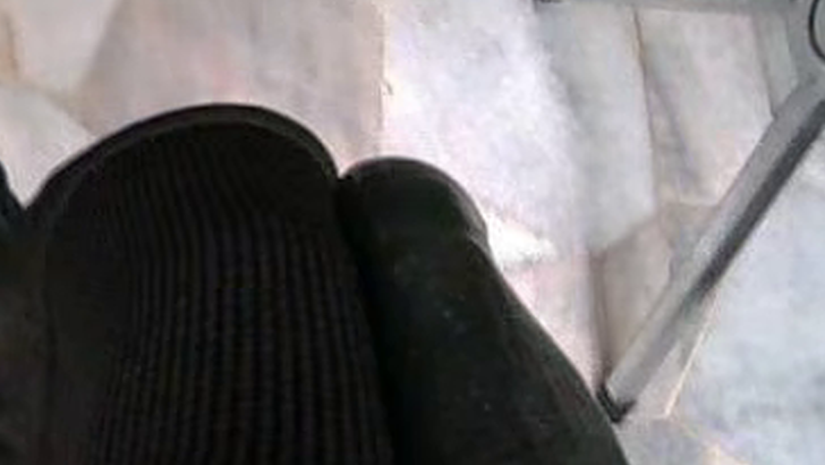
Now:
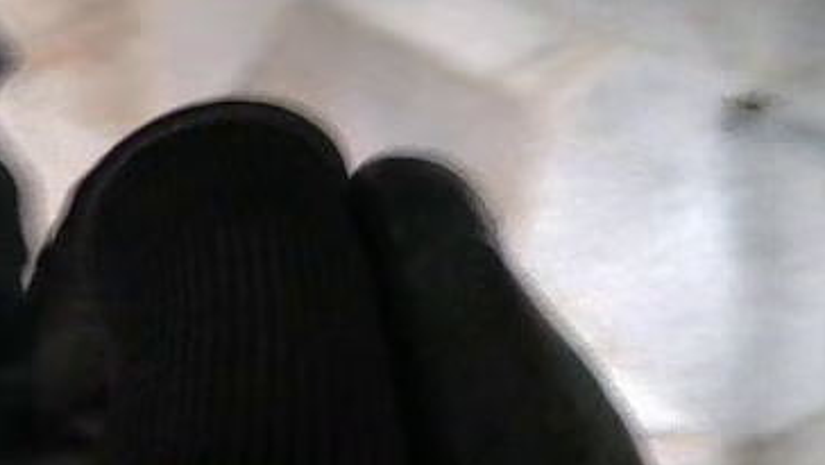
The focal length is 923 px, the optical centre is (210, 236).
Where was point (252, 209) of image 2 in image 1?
on the gripper
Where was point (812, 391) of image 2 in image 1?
[638, 206]
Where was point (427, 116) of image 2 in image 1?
[283, 26]
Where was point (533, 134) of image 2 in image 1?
[377, 28]
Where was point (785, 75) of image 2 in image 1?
out of view
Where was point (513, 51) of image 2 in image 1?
out of view
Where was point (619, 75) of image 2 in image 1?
out of view
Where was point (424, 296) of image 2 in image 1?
on the gripper
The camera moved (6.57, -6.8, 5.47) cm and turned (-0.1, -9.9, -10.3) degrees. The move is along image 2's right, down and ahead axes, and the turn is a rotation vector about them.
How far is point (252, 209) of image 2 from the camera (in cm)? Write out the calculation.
Same point in image 1: it moves with the camera, so can't triangulate
Depth by eye ≈ 6.7 cm
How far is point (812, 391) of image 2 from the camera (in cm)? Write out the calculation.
Same point in image 1: (638, 206)
Lens distortion: small
Corrected for the turn = (638, 206) rotated by (0.1, 9.9, 10.3) degrees = (848, 302)
Shift in y = 302 - 391 = -89 px
Pixels from centre = 302 - 236 = 66 px
Depth = (focal length · move down - pixels from centre · move ahead) / shift = (923 · (-6.8) - 66 · 5.47) / (-89) = (-6276.4 - 361.02) / (-89) = -6637.42 / (-89) = 74.6 cm
